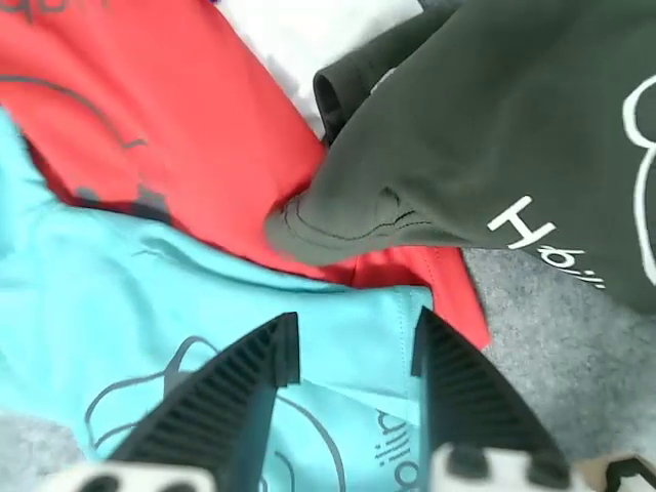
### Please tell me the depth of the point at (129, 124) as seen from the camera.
Roughly 18.4 cm

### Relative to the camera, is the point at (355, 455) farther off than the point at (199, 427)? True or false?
True

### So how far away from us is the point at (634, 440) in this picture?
Roughly 23.9 cm

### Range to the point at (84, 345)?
Roughly 21.3 cm

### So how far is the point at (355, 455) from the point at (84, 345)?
Roughly 13.6 cm

